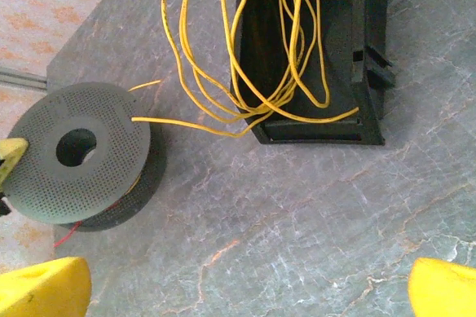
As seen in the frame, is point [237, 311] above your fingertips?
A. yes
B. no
B.
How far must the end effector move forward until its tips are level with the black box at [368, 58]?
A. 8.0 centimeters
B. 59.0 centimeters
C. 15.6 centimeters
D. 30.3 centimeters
C.
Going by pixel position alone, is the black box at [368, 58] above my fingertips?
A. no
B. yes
B.
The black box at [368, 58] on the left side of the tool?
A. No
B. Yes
A.
